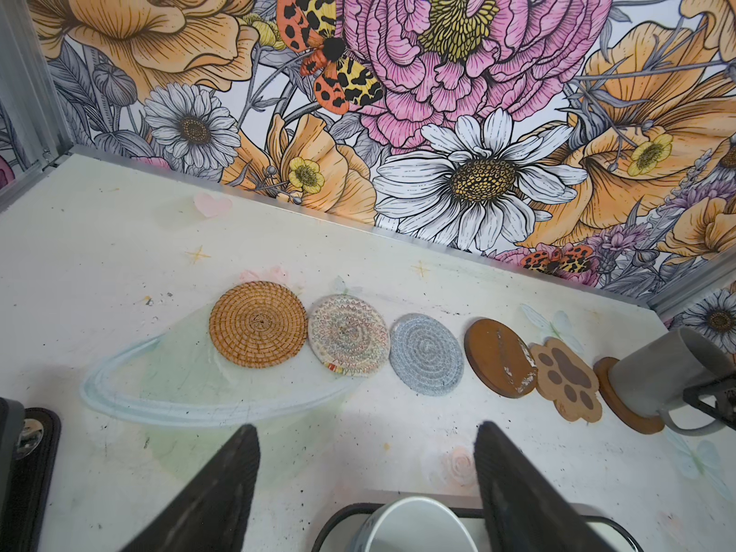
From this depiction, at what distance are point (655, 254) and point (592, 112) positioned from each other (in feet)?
1.24

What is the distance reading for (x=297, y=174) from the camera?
1.653 ft

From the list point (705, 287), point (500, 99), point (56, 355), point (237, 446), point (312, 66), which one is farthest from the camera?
point (705, 287)

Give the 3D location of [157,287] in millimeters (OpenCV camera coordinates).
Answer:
(-237, 11, 351)

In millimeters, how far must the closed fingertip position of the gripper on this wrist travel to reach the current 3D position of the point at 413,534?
196

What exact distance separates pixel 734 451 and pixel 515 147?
1.862ft

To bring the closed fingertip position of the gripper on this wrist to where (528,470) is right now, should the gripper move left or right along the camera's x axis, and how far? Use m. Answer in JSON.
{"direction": "right", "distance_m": 0.038}

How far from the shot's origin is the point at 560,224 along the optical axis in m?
0.58

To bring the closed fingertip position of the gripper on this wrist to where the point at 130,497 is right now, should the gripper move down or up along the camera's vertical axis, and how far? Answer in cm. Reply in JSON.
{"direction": "down", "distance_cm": 11.1}

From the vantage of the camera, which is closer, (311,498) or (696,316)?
(311,498)

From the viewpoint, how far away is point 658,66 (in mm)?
394

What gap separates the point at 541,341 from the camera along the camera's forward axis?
50.7 cm

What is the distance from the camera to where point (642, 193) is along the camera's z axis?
0.53m

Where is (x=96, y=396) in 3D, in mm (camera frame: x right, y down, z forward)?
(-236, 98, 273)

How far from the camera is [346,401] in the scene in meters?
0.34

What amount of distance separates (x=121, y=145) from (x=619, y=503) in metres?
0.81

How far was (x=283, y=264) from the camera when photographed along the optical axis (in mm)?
428

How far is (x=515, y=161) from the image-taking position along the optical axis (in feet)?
1.59

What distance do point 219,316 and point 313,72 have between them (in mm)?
310

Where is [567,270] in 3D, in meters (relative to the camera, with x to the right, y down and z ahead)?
(0.432, -0.012, 0.669)

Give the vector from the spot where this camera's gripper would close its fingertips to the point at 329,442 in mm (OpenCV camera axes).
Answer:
(-38, 106, 217)

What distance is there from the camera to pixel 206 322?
1.130 ft

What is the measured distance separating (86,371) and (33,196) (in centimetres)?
24.1

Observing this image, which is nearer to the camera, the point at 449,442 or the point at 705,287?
the point at 449,442

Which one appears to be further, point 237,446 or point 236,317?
point 236,317

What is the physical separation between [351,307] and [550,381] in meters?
0.31

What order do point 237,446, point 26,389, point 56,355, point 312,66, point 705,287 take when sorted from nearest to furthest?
point 237,446, point 26,389, point 56,355, point 312,66, point 705,287
